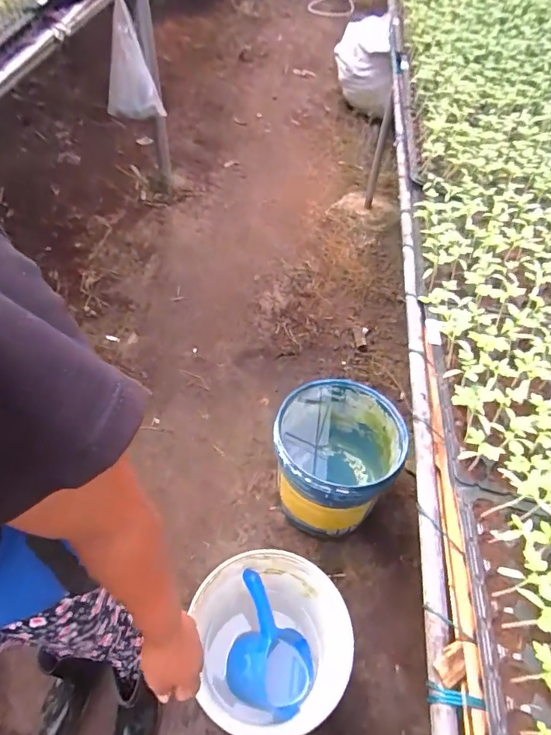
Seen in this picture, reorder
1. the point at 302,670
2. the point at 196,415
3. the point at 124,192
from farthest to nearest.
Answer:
the point at 124,192, the point at 196,415, the point at 302,670

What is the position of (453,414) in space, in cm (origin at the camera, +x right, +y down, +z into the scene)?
(20.0, 5.4, 53.2)

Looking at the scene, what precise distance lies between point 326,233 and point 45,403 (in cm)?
212.1

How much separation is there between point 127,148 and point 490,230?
2.313 metres

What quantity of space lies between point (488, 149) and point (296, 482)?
2.491 feet

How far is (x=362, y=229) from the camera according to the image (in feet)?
7.197

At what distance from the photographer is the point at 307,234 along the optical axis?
85.74 inches

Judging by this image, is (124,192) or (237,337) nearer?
(237,337)

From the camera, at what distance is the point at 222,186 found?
2314 mm

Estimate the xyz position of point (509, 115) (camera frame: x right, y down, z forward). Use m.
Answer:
(0.472, -0.511, 0.969)

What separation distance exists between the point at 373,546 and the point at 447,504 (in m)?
0.827

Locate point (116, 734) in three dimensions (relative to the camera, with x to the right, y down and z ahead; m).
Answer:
(-0.330, 0.760, 0.935)

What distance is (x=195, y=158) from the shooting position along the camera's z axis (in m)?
2.670

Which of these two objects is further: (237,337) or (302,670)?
(237,337)

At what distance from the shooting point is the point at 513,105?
999 mm

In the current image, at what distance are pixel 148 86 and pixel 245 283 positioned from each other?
0.849 metres

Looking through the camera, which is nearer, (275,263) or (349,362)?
(349,362)

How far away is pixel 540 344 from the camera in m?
0.567

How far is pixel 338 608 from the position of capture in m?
0.918

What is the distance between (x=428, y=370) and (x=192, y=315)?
4.319 feet

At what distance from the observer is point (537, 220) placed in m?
0.732

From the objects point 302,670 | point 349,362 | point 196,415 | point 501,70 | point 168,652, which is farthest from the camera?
point 349,362

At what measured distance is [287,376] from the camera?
1.676 meters
